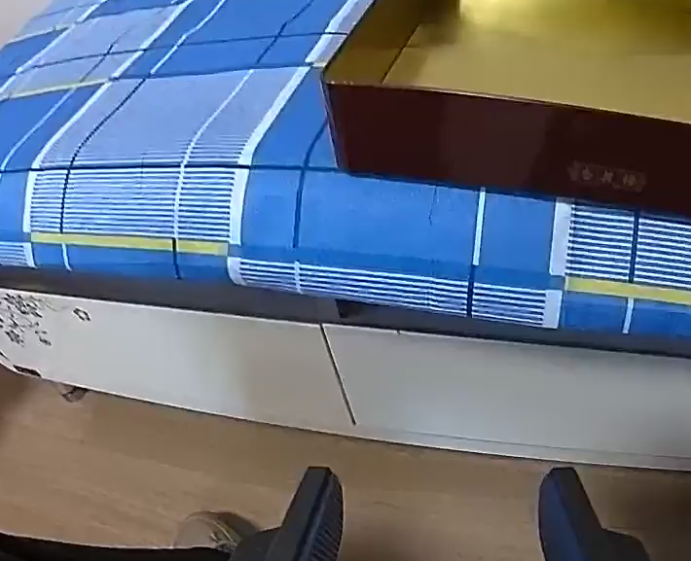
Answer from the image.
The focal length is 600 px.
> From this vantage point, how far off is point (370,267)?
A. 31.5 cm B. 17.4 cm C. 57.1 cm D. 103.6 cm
A.
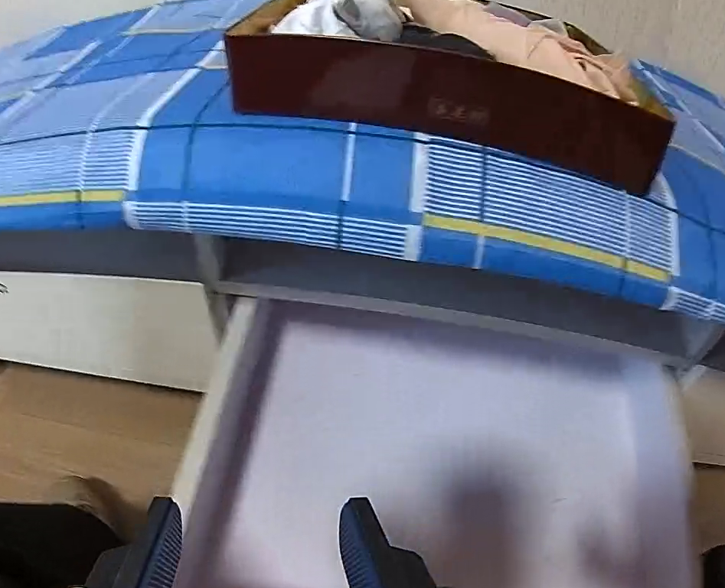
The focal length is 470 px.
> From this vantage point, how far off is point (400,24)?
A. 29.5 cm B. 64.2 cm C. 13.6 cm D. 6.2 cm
A.
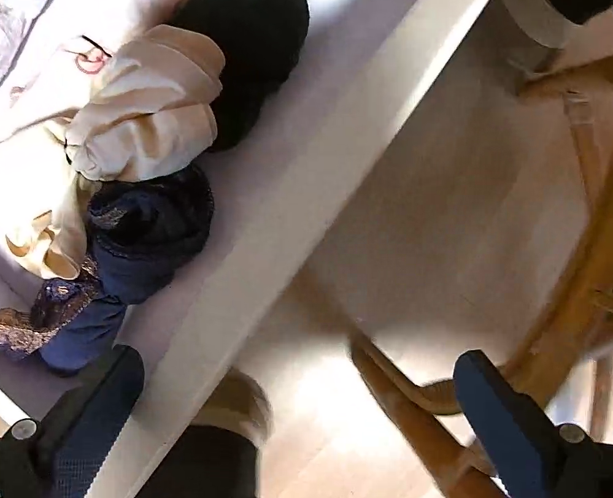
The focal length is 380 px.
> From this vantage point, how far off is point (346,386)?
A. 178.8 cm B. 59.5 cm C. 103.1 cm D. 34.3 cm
D.
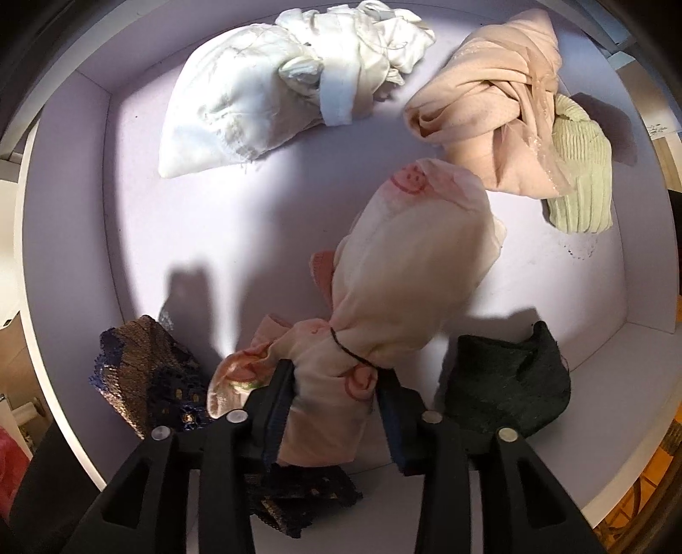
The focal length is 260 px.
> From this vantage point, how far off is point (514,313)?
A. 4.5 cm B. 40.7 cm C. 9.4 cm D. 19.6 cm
C.
